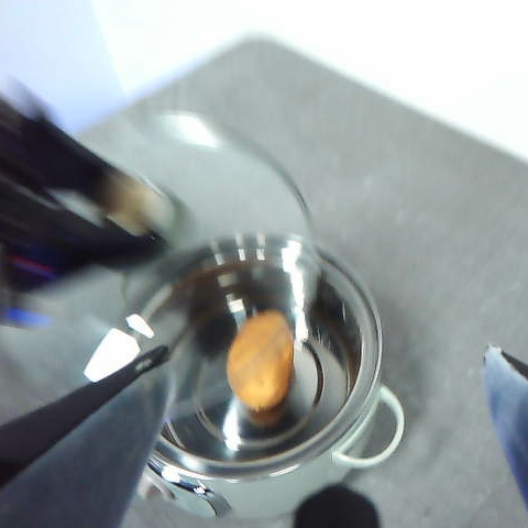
> Is the fingertip distance to the orange-brown potato shorter than 31 inches?
Yes.
> Tell me the sideways distance I'd have to cover to line up with the pot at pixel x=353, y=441.
Right by 0.8 inches.
> Up or down, in the image from the gripper's camera, to point the fingers at the pot?
Down.
> How far forward is the pot, measured from the fingertips along where the gripper points?
8.2 inches.
